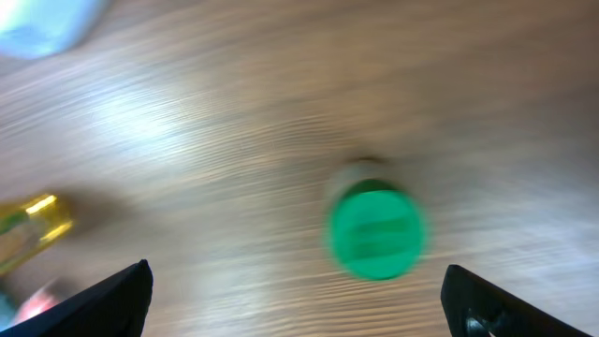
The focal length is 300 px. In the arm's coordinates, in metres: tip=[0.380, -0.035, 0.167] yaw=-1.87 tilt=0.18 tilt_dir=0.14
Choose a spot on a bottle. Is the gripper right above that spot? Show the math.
Bottle: at (36, 221)
Spot straight below the gripper: (313, 152)
Error right in the picture: about -0.281 m
Error up in the picture: about -0.075 m
Picture right, in the arm's axes = (cos(yaw), sin(yaw)) = (cos(-1.87), sin(-1.87)) = (-0.295, -0.956)
Picture up, in the arm's axes = (-sin(yaw), cos(yaw)) = (0.956, -0.295)
Move = error right * picture right + error up * picture up = -0.281 * (-0.295, -0.956) + (-0.075) * (0.956, -0.295) = (0.011, 0.291) m
New position = tip + move = (0.380, -0.035) + (0.011, 0.291) = (0.391, 0.256) m
Length of the move = sqrt(0.011^2 + 0.291^2) = 0.291 m
Lined up (within 0.02 m)? 0.291 >= 0.02, so no
